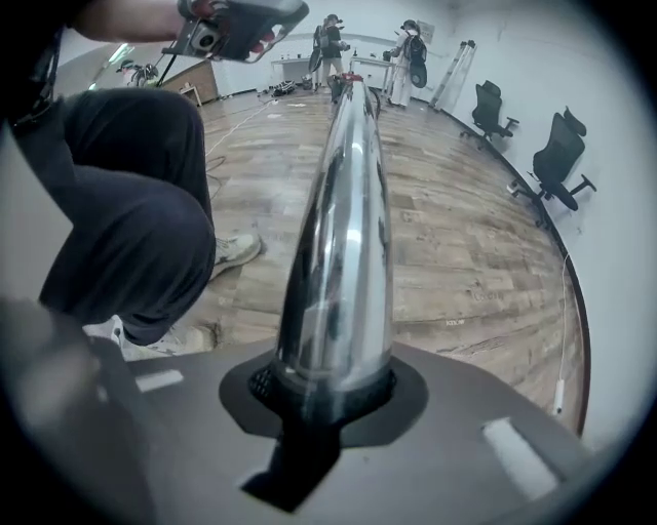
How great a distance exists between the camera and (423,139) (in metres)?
1.16

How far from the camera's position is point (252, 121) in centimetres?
127.8

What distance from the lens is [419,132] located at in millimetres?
1262

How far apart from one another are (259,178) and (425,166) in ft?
3.54

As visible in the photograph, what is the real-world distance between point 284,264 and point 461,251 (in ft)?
2.45

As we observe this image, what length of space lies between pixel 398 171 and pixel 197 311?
1188 millimetres

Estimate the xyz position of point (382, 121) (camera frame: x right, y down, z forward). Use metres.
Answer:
(0.589, -1.487, 1.326)

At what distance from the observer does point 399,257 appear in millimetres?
545

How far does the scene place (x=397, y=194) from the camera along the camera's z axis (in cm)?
71.8

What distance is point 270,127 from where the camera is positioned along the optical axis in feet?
3.74

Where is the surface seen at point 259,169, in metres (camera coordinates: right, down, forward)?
(-0.401, -0.508, 0.787)

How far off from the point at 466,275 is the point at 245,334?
0.84 m

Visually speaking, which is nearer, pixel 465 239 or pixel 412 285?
pixel 412 285

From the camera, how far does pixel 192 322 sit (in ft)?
1.32

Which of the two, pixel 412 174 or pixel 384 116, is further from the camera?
pixel 384 116

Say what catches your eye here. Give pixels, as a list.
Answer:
- chrome tube (344, 206)

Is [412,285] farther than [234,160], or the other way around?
[234,160]

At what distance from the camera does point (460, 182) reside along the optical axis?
0.85 m
